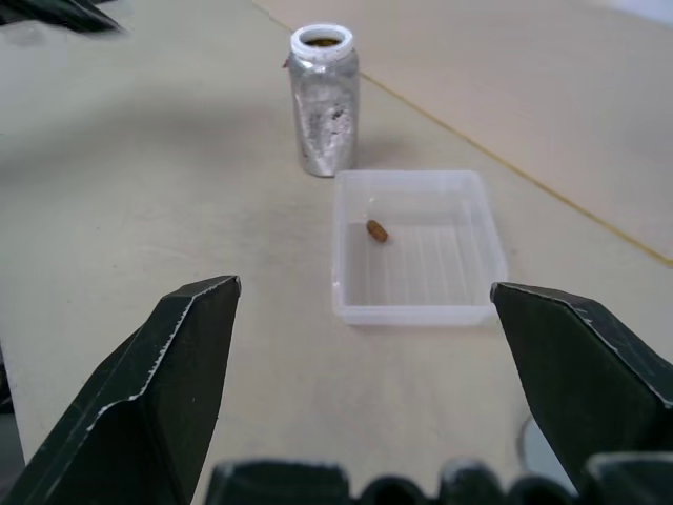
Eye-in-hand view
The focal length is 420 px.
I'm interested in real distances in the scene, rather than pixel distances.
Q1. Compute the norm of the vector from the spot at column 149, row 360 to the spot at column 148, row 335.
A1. 6 millimetres.

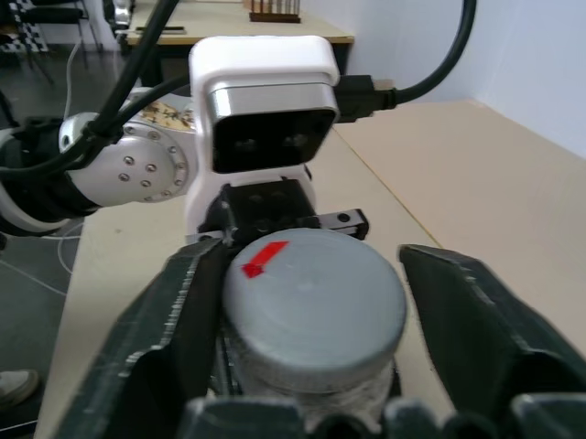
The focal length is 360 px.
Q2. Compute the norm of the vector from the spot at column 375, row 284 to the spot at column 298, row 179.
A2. 81 millimetres.

